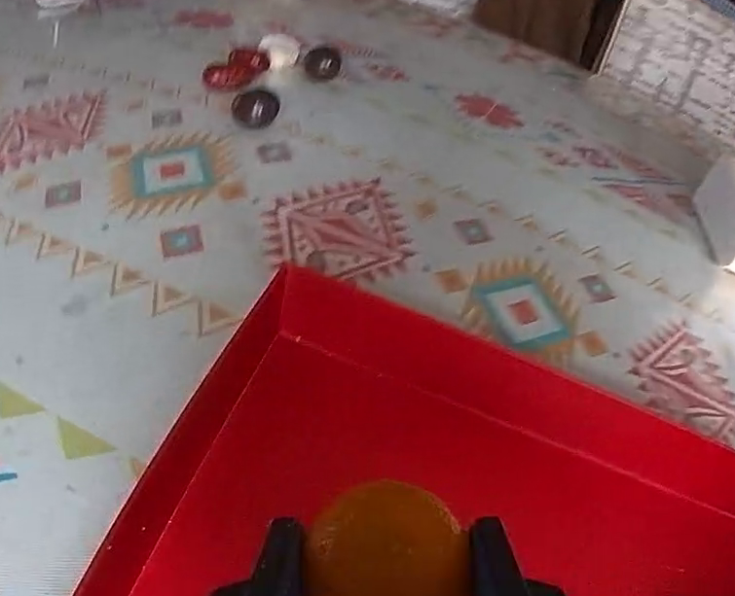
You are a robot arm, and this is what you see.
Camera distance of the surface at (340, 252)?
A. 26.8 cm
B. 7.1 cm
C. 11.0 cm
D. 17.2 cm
A. 26.8 cm
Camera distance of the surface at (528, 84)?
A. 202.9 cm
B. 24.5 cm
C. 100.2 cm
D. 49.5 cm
D. 49.5 cm
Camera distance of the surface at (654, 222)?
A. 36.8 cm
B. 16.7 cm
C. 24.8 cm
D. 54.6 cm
A. 36.8 cm
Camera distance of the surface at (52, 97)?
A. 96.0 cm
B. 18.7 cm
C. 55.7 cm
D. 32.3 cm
D. 32.3 cm
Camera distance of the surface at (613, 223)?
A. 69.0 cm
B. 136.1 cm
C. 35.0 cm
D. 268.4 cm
C. 35.0 cm
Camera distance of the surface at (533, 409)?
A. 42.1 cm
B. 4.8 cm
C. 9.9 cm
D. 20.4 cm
D. 20.4 cm
